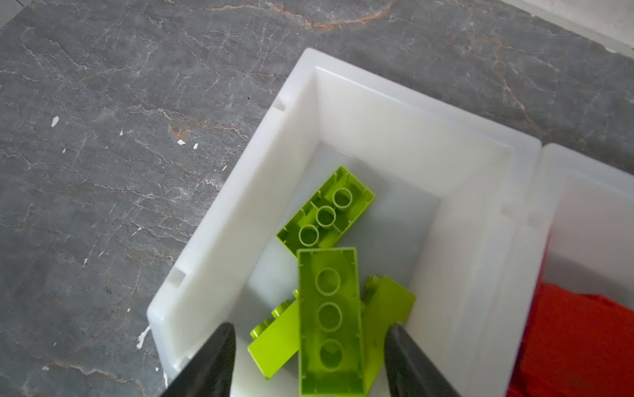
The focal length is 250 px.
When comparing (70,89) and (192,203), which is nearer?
(192,203)

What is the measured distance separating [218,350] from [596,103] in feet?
0.98

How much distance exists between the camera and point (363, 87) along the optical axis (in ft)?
0.42

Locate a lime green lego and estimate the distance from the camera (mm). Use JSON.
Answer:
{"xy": [329, 320], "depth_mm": 133}

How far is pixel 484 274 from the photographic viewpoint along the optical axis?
0.10m

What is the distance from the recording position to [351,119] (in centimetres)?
15.6

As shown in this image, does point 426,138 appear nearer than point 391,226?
Yes

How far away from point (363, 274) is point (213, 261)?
0.330 ft

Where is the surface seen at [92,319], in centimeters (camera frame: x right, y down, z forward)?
(-16.5, 8.2, 18.5)

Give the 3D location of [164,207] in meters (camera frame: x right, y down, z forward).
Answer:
(-0.123, 0.007, 0.202)

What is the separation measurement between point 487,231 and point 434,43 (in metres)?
0.19

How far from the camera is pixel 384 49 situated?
224 millimetres

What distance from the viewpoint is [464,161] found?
134 millimetres

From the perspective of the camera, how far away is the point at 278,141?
12.9 centimetres

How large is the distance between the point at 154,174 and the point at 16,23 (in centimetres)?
26.0

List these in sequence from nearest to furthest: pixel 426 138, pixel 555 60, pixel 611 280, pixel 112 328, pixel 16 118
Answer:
1. pixel 426 138
2. pixel 611 280
3. pixel 112 328
4. pixel 555 60
5. pixel 16 118

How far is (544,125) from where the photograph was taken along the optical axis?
0.20 metres

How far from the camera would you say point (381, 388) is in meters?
0.14
